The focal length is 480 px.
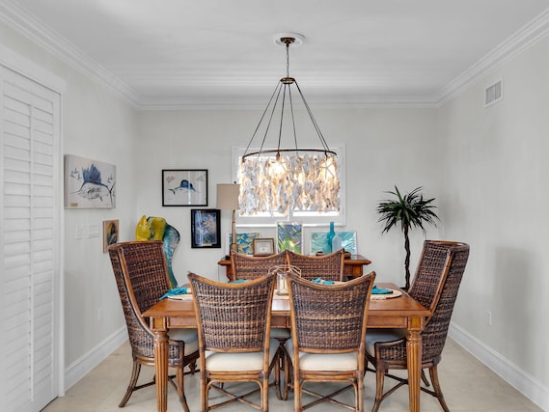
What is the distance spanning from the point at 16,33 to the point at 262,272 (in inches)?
94.8

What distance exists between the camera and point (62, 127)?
11.6 feet

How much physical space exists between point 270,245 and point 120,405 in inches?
97.9

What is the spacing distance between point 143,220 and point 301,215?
5.74 ft

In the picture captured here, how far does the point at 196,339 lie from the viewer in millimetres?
3216

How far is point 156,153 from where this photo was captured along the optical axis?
548 centimetres

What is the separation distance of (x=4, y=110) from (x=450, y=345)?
4.28 meters

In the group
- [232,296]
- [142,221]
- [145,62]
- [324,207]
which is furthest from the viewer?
[142,221]

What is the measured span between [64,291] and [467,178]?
3698 mm

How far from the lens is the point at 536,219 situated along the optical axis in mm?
3297

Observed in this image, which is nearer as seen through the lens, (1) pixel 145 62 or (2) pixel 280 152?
(2) pixel 280 152

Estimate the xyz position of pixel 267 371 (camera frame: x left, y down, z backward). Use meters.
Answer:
(0.04, 0.97, -2.77)

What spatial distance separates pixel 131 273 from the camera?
3230 mm

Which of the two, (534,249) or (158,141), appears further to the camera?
(158,141)

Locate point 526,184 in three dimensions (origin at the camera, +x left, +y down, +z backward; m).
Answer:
(-1.84, -0.16, -3.45)

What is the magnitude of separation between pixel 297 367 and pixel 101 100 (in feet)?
10.0

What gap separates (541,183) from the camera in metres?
3.23

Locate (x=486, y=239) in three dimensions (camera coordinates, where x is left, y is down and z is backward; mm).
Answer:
(-1869, 297, -4148)

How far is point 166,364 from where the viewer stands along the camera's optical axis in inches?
117

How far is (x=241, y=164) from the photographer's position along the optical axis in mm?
3339

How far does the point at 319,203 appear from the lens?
3180 mm

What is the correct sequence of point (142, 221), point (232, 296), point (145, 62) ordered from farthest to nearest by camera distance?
point (142, 221), point (145, 62), point (232, 296)

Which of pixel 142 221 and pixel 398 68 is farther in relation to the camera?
pixel 142 221
